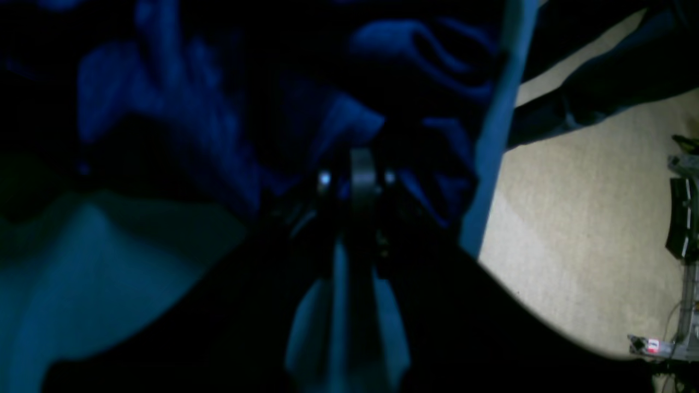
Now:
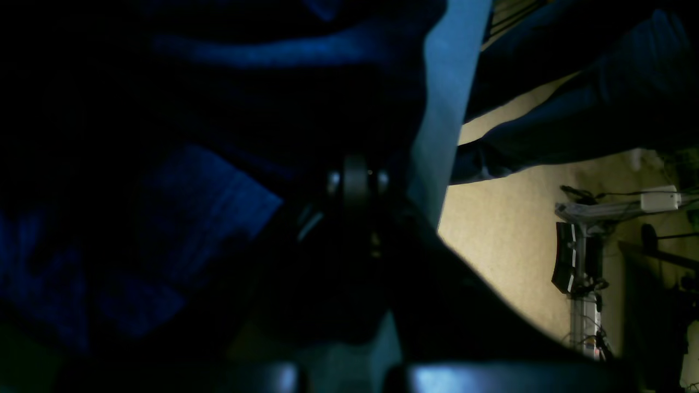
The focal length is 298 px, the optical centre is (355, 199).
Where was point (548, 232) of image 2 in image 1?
[661, 190]
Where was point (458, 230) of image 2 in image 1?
[543, 194]
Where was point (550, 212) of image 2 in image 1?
[663, 167]
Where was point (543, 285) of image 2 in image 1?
[655, 251]
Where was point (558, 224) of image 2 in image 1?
[672, 180]
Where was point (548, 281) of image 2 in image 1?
[661, 247]
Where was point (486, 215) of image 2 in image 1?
[578, 176]
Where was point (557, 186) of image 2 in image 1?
[669, 136]
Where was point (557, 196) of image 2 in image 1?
[669, 148]
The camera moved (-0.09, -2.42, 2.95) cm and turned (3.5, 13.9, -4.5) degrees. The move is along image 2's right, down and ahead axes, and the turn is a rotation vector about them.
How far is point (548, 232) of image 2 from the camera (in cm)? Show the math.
In image 1: (661, 190)
Lens distortion: small
Without the rotation = (661, 190) rotated by (-3.5, -13.9, 4.5) degrees = (540, 226)
Shift in x = 540 - 548 = -8 px, too small to triangulate
Estimated depth ≈ 138.4 cm
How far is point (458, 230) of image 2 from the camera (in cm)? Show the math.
In image 1: (543, 194)
Lens distortion: small
Without the rotation = (543, 194) rotated by (-3.5, -13.9, 4.5) degrees = (453, 222)
Shift in y = 222 - 230 = -8 px, too small to triangulate
Estimated depth ≈ 106.9 cm
